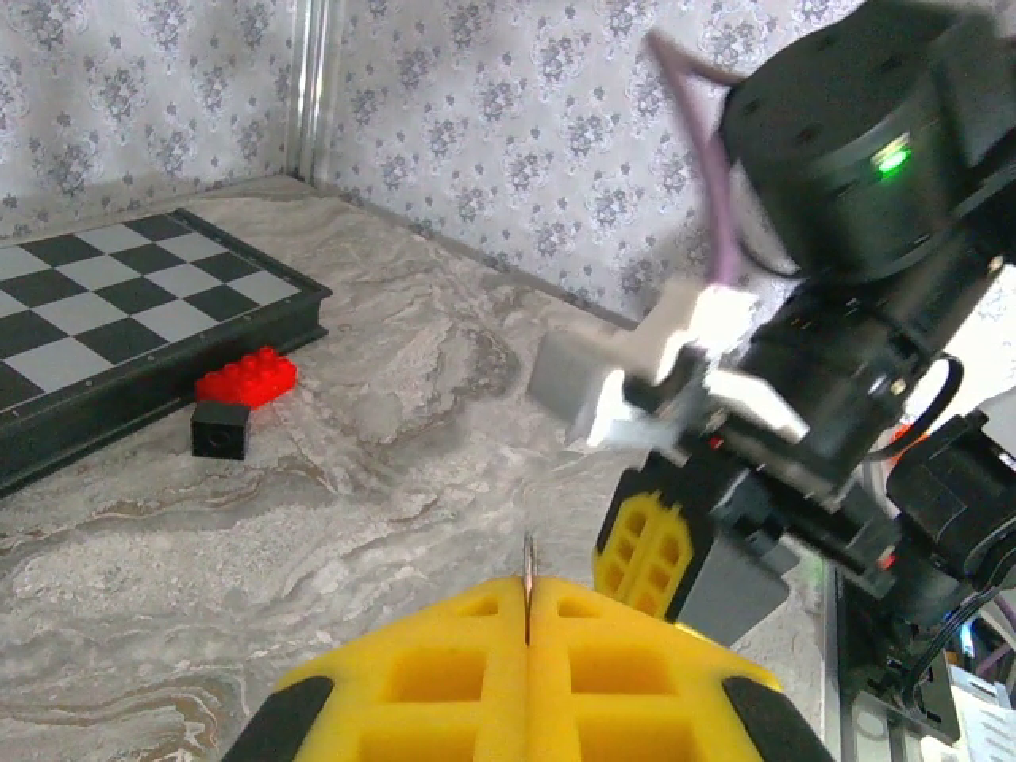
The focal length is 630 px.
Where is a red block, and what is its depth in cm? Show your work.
Pixel: (262, 377)
Opposite edges: (236, 362), (257, 406)
Apparent span = √((257 - 236)² + (406 - 362)²) = 49 px
True span ≈ 3.6 cm
Depth = focal length · true span / apparent span = 630 · 3.6 / 49 = 46.3 cm
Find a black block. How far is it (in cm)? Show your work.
Pixel: (219, 427)
Opposite edges: (193, 428), (248, 432)
Apparent span = √((248 - 193)² + (432 - 428)²) = 55 px
True span ≈ 3.3 cm
Depth = focal length · true span / apparent span = 630 · 3.3 / 55 = 37.8 cm
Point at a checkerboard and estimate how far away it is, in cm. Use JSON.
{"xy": [100, 302], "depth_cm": 42.4}
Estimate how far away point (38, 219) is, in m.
0.571
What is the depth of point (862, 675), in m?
0.386
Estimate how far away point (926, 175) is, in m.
0.179
